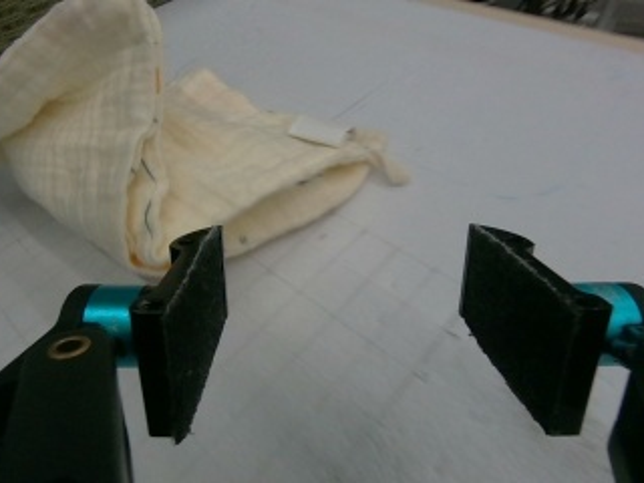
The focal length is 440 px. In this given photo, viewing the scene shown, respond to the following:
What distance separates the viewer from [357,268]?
202 mm

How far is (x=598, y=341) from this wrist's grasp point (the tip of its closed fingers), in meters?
0.06

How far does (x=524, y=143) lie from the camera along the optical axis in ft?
0.85

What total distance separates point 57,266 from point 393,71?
10.03 inches

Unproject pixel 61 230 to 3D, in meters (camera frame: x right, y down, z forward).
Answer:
(-0.138, -0.006, 0.222)

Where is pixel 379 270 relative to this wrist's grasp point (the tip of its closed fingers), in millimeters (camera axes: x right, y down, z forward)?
(23, 5, 88)

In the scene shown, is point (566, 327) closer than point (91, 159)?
Yes

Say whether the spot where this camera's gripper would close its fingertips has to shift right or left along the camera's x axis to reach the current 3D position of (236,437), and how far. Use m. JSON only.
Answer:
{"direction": "left", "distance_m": 0.033}

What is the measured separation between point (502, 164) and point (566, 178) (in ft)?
0.11

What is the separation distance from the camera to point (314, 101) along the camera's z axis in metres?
0.30

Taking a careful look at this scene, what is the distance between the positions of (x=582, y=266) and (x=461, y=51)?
8.27 inches

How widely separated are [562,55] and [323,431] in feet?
1.06

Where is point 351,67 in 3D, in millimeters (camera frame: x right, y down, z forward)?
(21, -131, 329)

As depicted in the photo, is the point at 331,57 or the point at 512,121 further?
the point at 331,57

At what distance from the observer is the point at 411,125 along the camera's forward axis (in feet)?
0.91

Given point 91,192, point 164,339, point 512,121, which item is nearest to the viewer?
point 164,339

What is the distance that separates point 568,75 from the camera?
0.31 metres

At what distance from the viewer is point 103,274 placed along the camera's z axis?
0.665ft

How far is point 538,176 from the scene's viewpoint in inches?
9.49

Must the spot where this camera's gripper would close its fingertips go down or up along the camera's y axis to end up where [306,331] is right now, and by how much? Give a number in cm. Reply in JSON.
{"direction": "down", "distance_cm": 2.9}

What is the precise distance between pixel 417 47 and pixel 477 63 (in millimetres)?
49

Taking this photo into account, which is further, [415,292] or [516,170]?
[516,170]

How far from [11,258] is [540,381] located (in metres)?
0.24

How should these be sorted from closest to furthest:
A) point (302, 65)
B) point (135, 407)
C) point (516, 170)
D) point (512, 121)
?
1. point (135, 407)
2. point (516, 170)
3. point (512, 121)
4. point (302, 65)

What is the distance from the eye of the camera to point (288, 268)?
0.20 meters

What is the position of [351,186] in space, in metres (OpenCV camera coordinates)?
(0.015, -0.029, 0.233)

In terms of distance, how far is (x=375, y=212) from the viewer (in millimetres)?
226
